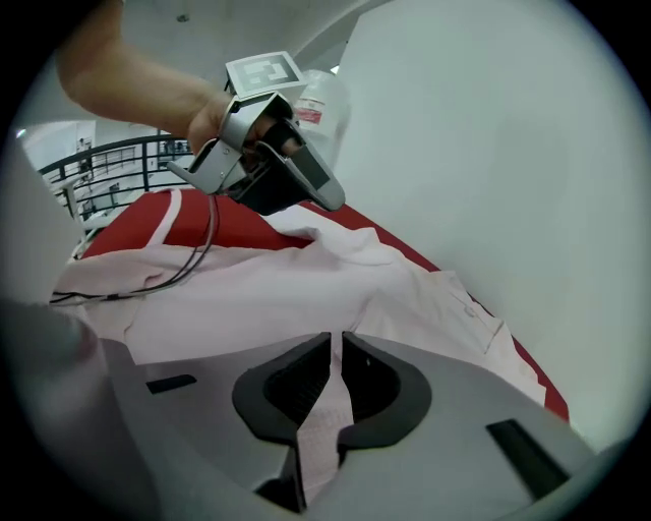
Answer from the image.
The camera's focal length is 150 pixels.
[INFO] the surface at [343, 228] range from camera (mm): 387
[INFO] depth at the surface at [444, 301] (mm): 251
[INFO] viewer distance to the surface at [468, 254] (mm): 328
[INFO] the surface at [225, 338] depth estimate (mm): 106
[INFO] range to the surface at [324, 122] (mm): 525
